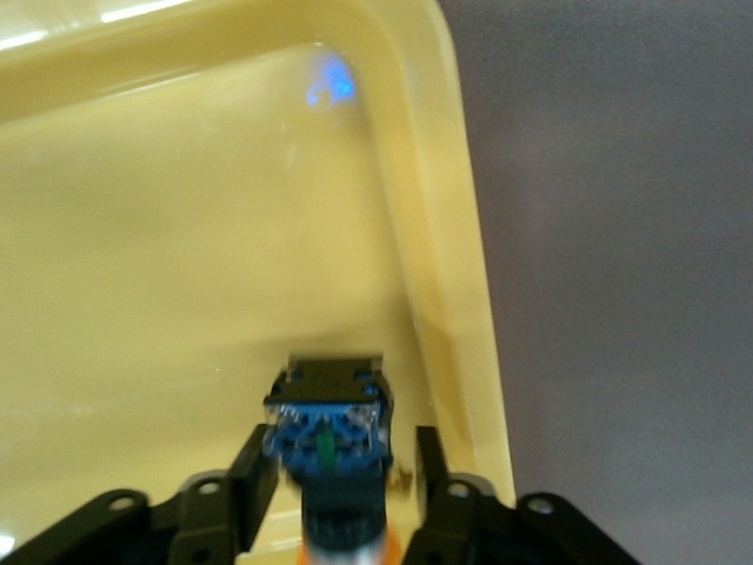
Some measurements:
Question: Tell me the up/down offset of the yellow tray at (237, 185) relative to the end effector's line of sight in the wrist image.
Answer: up 9.4 centimetres

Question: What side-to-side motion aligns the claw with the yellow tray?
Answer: left 3.9 centimetres

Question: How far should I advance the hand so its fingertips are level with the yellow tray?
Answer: 0.6 centimetres

